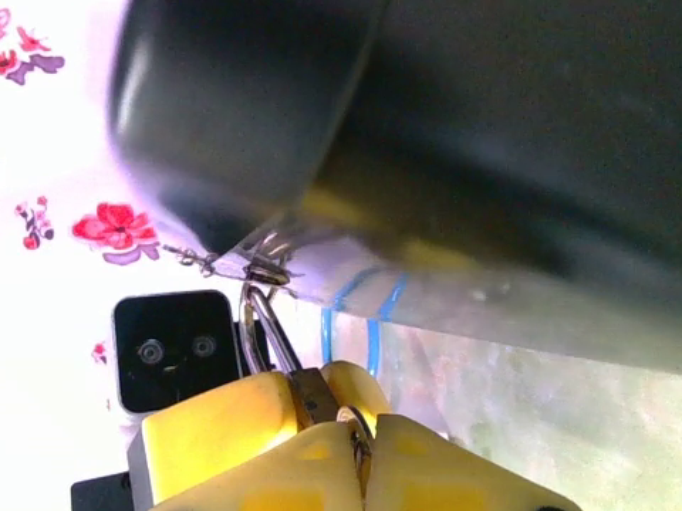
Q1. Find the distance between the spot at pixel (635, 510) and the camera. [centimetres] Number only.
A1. 18.3

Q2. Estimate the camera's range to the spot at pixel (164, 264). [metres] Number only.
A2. 0.757

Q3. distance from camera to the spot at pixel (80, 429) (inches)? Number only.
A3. 28.1

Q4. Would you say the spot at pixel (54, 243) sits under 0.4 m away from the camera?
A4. No

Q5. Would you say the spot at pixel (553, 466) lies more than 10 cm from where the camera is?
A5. Yes

